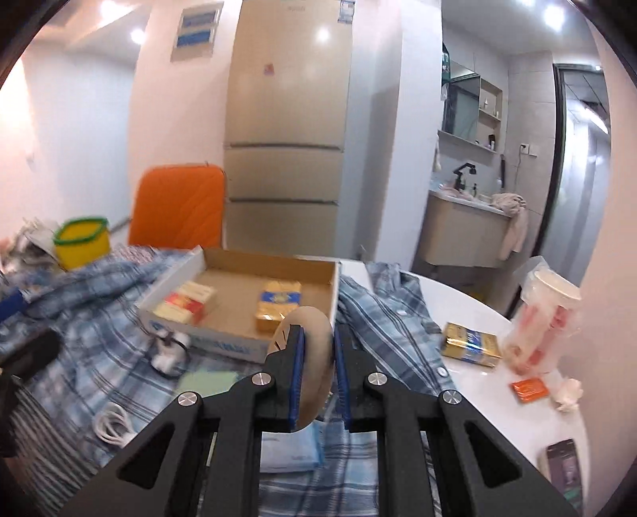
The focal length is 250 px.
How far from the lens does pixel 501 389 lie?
0.215 meters

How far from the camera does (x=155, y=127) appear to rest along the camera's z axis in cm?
116.9

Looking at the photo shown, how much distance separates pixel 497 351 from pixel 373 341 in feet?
0.597

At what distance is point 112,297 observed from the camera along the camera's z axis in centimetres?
28.7

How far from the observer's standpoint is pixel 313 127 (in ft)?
2.938

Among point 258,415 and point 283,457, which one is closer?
point 258,415

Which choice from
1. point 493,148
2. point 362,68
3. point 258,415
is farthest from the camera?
point 493,148

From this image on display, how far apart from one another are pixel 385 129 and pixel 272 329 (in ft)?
4.011

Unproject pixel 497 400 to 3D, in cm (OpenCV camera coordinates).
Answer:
(21.6, 15.9, 20.2)

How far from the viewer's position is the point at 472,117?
1280mm

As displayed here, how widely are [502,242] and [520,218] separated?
227mm

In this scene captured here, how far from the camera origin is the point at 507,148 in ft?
4.471

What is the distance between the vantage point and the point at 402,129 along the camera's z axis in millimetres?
988

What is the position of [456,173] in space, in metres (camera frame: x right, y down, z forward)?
(0.998, -0.684, 1.476)

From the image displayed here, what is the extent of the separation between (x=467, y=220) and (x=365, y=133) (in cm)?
83.7

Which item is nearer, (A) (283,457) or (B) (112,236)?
(A) (283,457)

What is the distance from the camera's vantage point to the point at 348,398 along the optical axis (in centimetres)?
7.3

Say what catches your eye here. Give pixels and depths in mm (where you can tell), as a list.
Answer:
- orange packet (530, 390)
- gold pack (472, 344): 259 mm
- phone (567, 475)
- bagged cup (546, 318)
- cardboard box (223, 344): 234 mm
